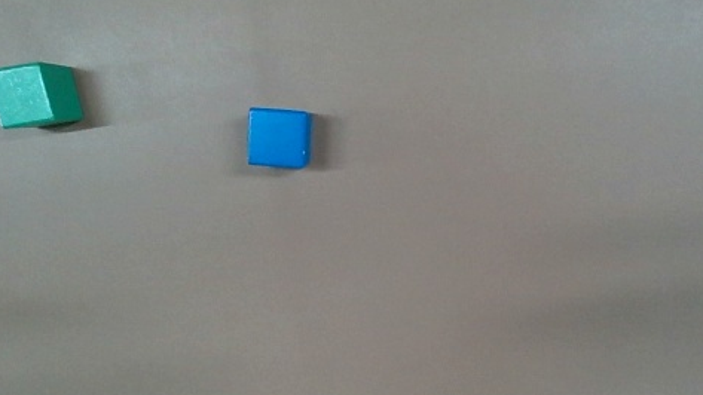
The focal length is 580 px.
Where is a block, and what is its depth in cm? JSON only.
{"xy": [34, 94], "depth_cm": 48.7}
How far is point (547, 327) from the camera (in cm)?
58.6
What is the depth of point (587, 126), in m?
0.544
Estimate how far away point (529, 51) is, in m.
0.530
